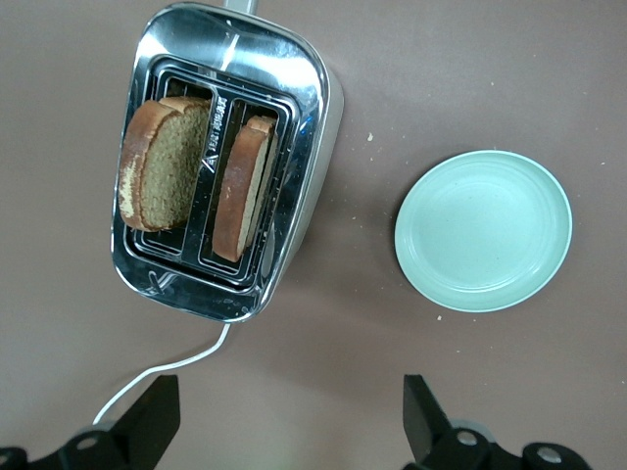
- estimated depth of the slice @ (164,139) (cm): 26.9
- hand lateral shift for the toaster (cm): left: 5.5
- measured fingertip distance to the mint-green plate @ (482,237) (cm): 37.1
- TCP centering move for the slice @ (164,139) (cm): left: 9.9; up: 12.4
